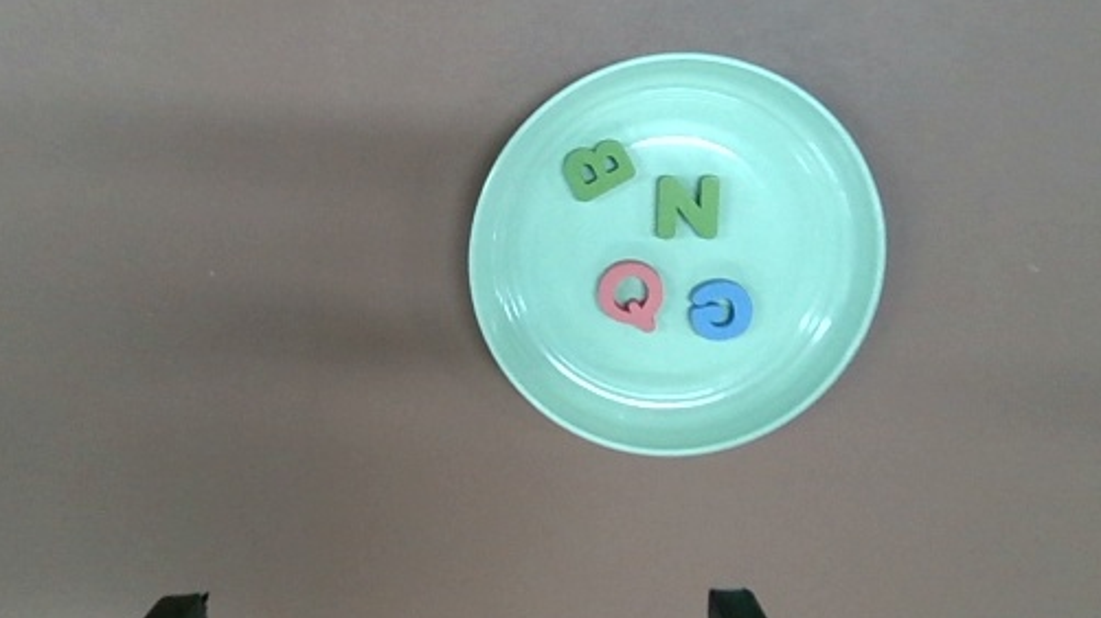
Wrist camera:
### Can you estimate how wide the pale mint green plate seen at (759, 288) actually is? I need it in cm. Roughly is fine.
20cm

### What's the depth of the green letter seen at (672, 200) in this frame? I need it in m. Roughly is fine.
0.41m

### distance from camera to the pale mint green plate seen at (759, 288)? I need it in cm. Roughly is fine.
42cm

